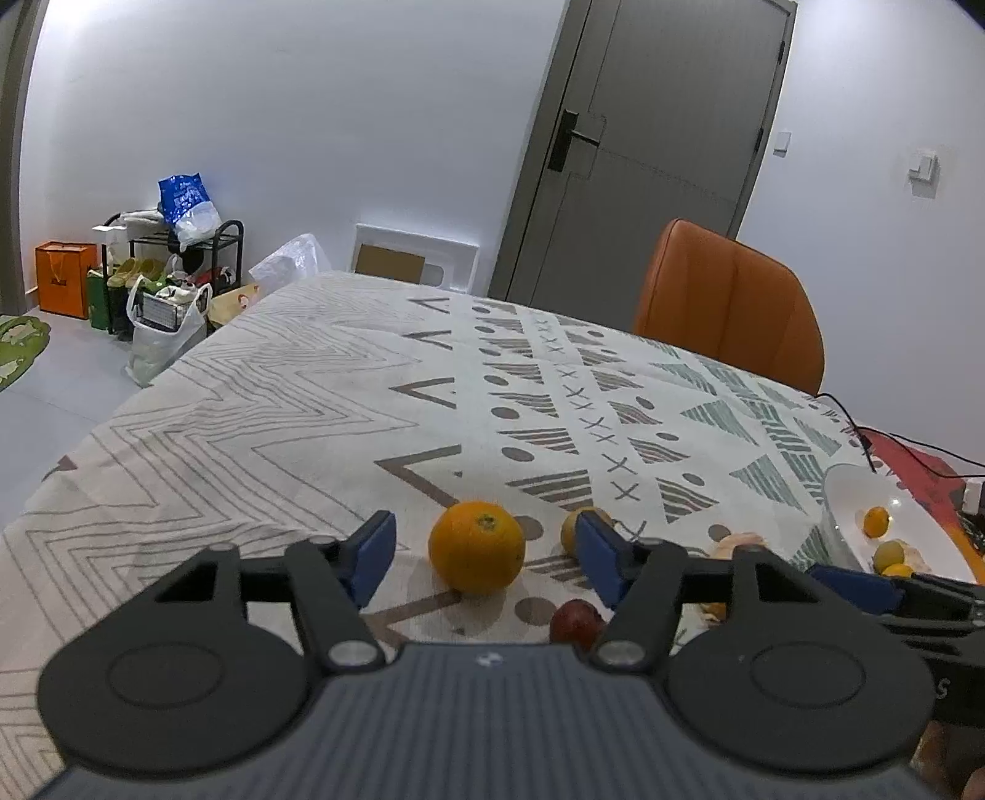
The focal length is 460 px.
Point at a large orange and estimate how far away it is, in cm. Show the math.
Position in the image: (477, 545)
Endpoints: (428, 547), (525, 547)
Size in the image = 525 - 428 = 97 px
Physical size: about 3.8 cm
Depth = focal length * physical size / size in the image = 460 * 3.8 / 97 = 18.0 cm
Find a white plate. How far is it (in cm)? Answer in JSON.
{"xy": [853, 490], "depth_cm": 27.9}
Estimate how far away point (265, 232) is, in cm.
152.9
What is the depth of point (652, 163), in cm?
143.5
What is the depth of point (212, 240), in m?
1.343
